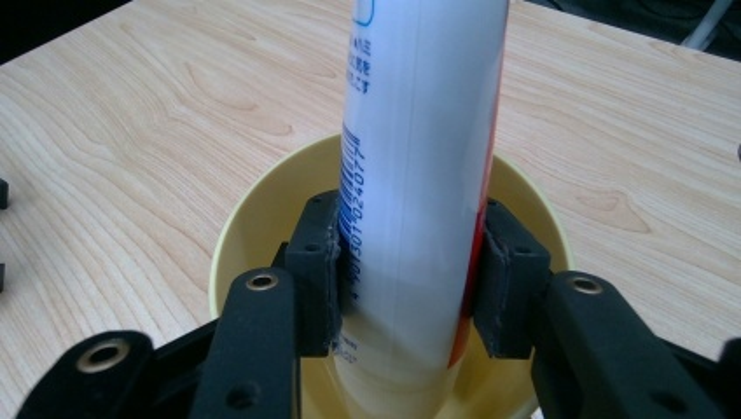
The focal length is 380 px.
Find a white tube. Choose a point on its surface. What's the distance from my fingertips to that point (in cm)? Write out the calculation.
Where the fingertips would meet: at (399, 231), depth: about 11.2 cm
White tube: at (423, 213), depth: about 7.0 cm
Ahead = object depth - fingertip depth = 7.0 - 11.2 = -4.2 cm
Right of the fingertips: about 0.1 cm
Down from the fingertips: about -0.6 cm
Distance = sqrt(ahead^2 + right^2 + down^2) = sqrt((-4.2)^2 + 0.1^2 + (-0.6)^2) = 4.2 cm
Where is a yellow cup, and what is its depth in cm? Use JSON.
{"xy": [271, 196], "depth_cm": 9.6}
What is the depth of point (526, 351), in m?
0.079
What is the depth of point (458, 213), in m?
0.072
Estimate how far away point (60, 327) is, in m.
0.198
